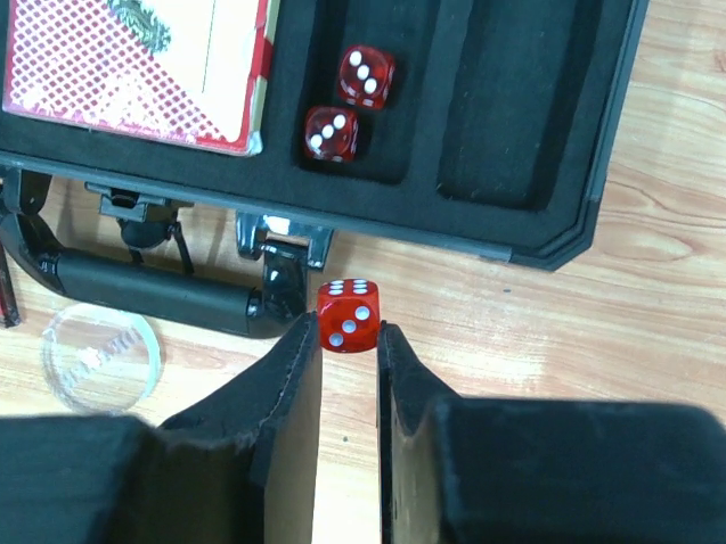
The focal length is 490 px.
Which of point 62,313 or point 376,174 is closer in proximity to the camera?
point 376,174

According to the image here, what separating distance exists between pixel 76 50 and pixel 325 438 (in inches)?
7.45

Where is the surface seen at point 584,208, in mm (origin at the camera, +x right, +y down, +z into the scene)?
(75, -21, 163)

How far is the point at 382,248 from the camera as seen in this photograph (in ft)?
0.74

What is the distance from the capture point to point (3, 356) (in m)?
0.25

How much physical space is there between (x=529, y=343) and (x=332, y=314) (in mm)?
121

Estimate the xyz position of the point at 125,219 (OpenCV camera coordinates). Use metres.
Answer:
(-0.090, -0.020, 0.186)

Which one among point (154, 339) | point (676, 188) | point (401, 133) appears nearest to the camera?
point (401, 133)

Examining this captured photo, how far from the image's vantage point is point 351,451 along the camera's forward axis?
0.24 meters

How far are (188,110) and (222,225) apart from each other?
7.5cm

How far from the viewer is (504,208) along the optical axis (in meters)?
0.17

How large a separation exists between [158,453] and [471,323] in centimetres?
19.9

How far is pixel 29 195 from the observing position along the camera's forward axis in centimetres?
19.7

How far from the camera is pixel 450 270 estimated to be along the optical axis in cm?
22.3

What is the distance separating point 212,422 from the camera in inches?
2.84

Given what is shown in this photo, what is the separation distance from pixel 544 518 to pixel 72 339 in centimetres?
26.3

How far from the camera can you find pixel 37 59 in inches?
6.57

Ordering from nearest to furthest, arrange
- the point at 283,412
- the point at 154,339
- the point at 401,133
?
the point at 283,412
the point at 401,133
the point at 154,339

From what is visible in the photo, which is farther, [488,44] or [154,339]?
[154,339]

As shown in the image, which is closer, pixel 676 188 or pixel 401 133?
pixel 401 133

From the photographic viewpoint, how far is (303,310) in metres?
0.21

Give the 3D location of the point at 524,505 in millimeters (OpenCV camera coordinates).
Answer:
(10, 15, 30)
